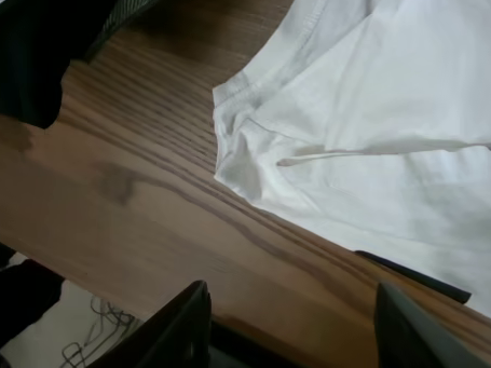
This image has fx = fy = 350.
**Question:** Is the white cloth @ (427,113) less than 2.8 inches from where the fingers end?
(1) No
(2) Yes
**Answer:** 1

